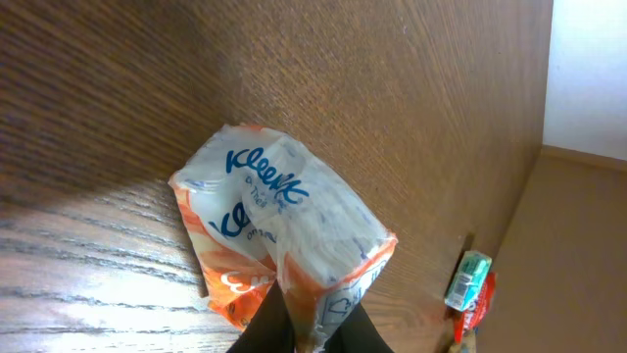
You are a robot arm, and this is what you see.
How far would I have to move to get from the surface at [138, 282] to the surface at [319, 73] in a straight line? In cm, please. Roughly is fine. Write numbers in words.
ten centimetres
The surface at [303, 228] or the surface at [207, 135], which one's closer?
the surface at [303, 228]
The surface at [319, 73] and the surface at [506, 158]: which is further from the camera?
the surface at [506, 158]
Tell me the distance from the viewpoint to the surface at [138, 282]. In cm, please. Roughly is fine. Write numbers in words.
ten centimetres
whats closer to the camera the surface at [586, 40] or the surface at [183, 289]
the surface at [183, 289]
